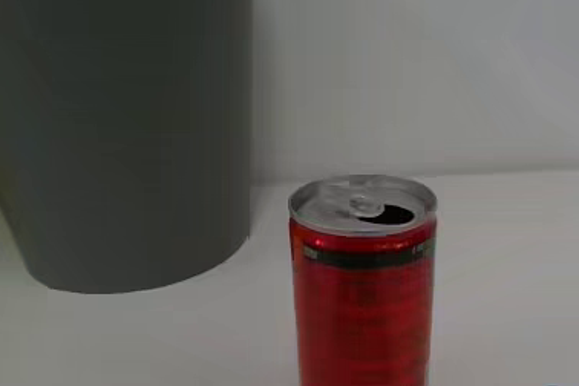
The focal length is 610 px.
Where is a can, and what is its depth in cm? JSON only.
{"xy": [365, 336], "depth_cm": 20.4}
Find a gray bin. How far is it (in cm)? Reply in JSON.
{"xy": [115, 62], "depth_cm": 29.8}
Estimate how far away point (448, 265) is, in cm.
37.8
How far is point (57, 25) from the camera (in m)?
0.282
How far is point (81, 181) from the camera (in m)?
0.326
